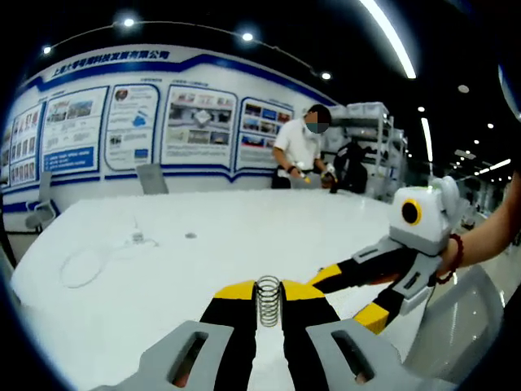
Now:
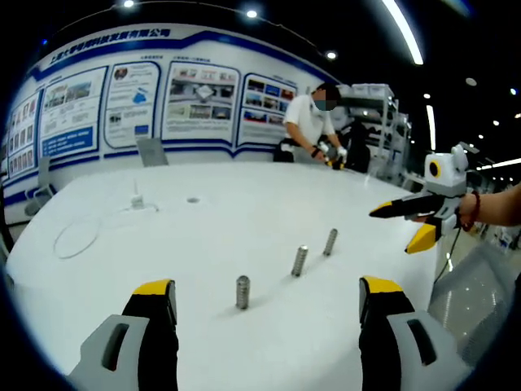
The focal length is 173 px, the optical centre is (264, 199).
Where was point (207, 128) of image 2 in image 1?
[205, 153]
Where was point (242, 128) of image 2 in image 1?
[240, 153]
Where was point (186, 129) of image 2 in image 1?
[185, 154]
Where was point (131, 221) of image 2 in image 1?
[133, 256]
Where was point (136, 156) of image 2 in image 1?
[136, 180]
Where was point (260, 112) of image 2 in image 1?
[258, 136]
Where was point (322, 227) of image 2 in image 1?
[313, 262]
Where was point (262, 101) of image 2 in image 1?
[259, 125]
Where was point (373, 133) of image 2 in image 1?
[369, 152]
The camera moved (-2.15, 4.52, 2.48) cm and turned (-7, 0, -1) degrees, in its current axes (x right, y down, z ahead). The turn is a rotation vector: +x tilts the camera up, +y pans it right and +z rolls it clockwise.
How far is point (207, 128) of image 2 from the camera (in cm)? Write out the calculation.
Same point in image 1: (205, 153)
Lens distortion: too large to triangulate
Estimated depth ≈ 197.5 cm
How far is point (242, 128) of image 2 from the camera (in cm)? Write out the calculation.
Same point in image 1: (240, 153)
Lens distortion: too large to triangulate
Estimated depth ≈ 224.8 cm
